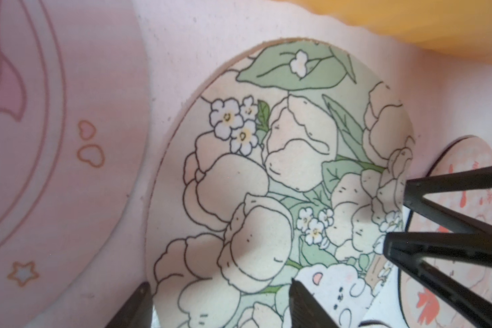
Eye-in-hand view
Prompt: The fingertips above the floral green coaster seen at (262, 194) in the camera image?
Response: No

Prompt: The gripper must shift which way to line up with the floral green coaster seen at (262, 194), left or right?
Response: Right

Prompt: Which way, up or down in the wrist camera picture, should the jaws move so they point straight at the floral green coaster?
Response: Up

